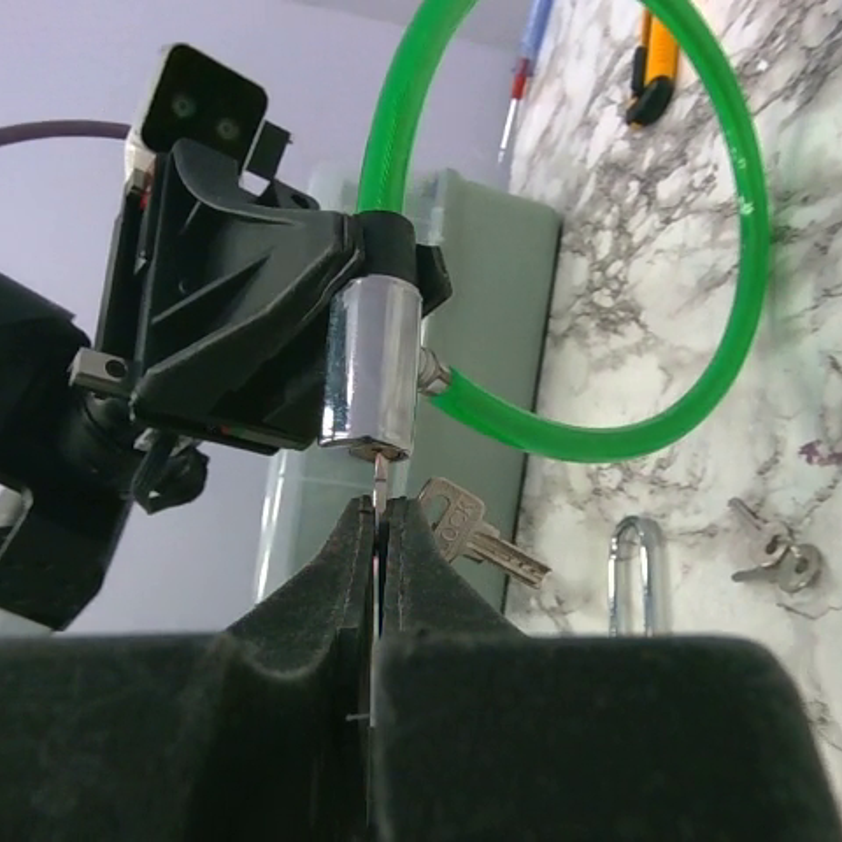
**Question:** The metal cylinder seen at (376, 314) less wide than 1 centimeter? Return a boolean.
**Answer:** False

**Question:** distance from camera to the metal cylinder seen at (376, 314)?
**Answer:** 15.4 centimeters.

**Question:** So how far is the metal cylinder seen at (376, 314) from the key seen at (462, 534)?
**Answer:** 5.2 centimeters.

